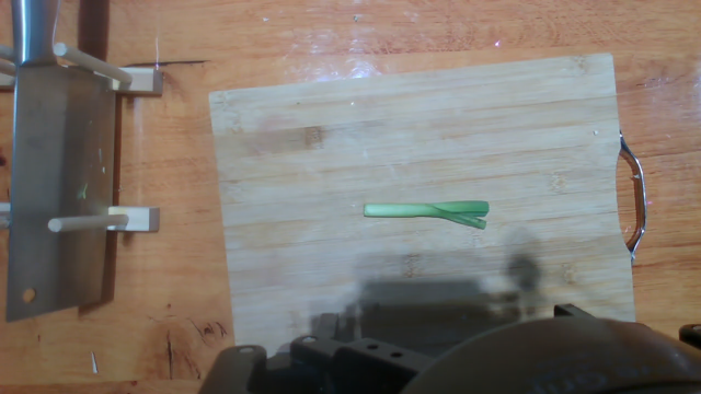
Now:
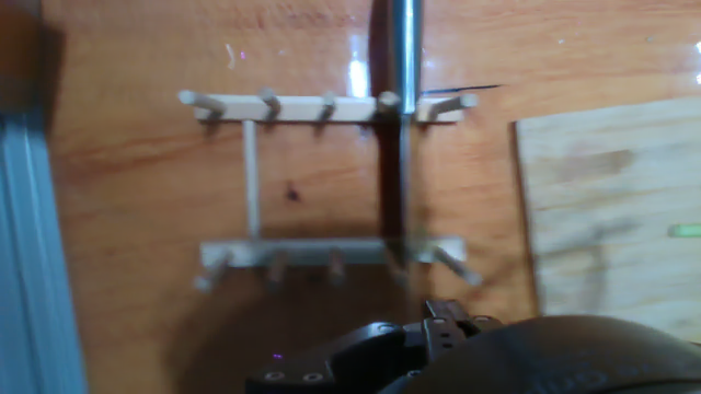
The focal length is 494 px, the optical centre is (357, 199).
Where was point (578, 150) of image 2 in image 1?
[270, 124]
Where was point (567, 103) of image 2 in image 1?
[272, 80]
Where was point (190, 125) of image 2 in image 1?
out of view
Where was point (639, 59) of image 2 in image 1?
[344, 40]
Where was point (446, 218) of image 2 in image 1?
[149, 190]
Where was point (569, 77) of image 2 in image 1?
[273, 55]
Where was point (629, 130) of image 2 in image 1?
[321, 107]
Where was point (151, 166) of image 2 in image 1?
out of view
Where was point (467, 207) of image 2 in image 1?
[171, 179]
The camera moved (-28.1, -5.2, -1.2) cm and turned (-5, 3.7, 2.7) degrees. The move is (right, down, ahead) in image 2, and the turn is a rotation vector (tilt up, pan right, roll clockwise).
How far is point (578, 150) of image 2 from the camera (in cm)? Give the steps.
Same point in image 1: (270, 124)
Lens distortion: small
Corrected for the turn = (270, 124) rotated by (5, -3.7, -2.7) degrees = (230, 83)
Parallax in x = 230 - 578 = -348 px
Pixels from centre = 230 - 357 = -127 px
Depth = (focal length * move right - pixels from centre * move ahead) / parallax = (494 * (-28.1) - (-127) * (-1.2)) / (-348) = (-13881.4 - 152.4) / (-348) = -14033.8 / (-348) = 40.3 cm
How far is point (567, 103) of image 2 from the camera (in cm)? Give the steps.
Same point in image 1: (272, 80)
Lens distortion: small
Corrected for the turn = (272, 80) rotated by (5, -3.7, -2.7) degrees = (229, 36)
Parallax in x = 229 - 567 = -338 px
Pixels from centre = 229 - 357 = -128 px
Depth = (focal length * move right - pixels from centre * move ahead) / parallax = (494 * (-28.1) - (-128) * (-1.2)) / (-338) = (-13881.4 - 153.6) / (-338) = -14035 / (-338) = 41.5 cm
